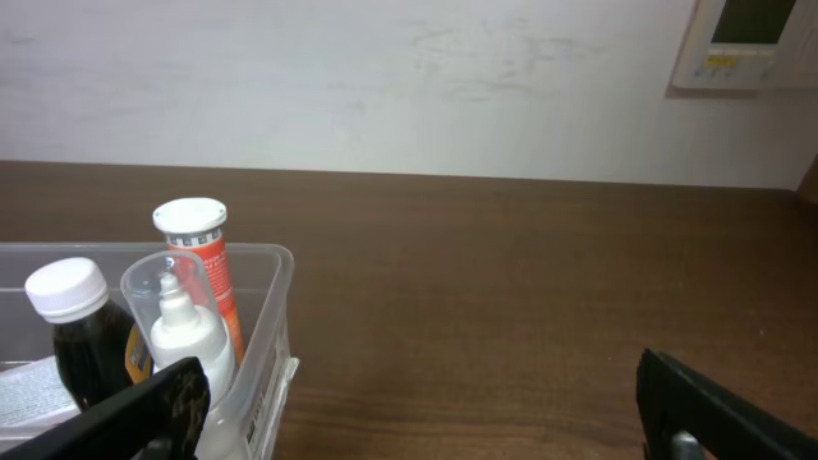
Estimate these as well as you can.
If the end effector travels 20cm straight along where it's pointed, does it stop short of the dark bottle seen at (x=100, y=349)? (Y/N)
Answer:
N.
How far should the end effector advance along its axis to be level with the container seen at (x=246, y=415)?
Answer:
5.7cm.
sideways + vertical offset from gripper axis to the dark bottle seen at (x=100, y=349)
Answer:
Left by 16.2cm and down by 7.8cm.
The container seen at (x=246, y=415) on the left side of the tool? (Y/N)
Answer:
Y.
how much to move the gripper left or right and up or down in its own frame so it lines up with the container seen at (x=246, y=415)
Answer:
Left by 6.9cm and down by 7.7cm.
